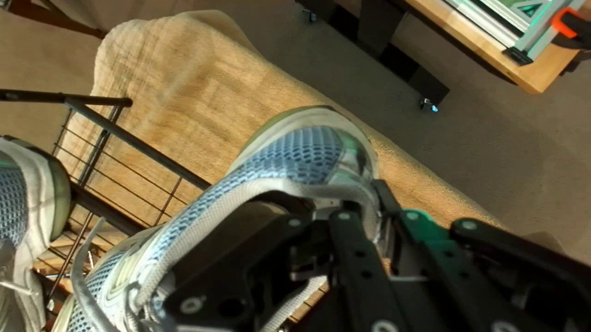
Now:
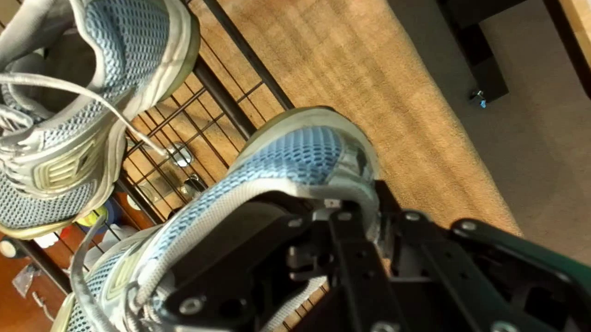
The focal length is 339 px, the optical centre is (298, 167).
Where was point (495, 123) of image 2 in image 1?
[455, 121]
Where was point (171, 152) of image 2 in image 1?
hidden
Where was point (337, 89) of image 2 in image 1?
hidden
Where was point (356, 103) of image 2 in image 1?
hidden
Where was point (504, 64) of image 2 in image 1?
[436, 68]
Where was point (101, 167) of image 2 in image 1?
[20, 321]
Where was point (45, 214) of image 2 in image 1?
out of view
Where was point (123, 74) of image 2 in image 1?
out of view
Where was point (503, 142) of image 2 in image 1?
[470, 134]
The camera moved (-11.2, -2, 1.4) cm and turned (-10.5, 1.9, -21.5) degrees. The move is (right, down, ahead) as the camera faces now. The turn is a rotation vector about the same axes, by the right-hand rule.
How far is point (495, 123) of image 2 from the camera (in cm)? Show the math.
Same point in image 1: (455, 121)
Lens distortion: small
Without the rotation = (455, 121) rotated by (10.5, -1.9, 21.5) degrees = (463, 119)
Parallax in x = 463 - 495 = -32 px
Pixels from centre = 463 - 298 = 165 px
Depth = (focal length · move right - pixels from centre · move ahead) / parallax = (339 · (-11.2) - 165 · 1.4) / (-32) = (-3796.8 - 231) / (-32) = -4027.8 / (-32) = 125.9 cm
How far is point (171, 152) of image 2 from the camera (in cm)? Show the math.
Same point in image 1: hidden, so can't triangulate
Estimated depth ≈ 64.6 cm
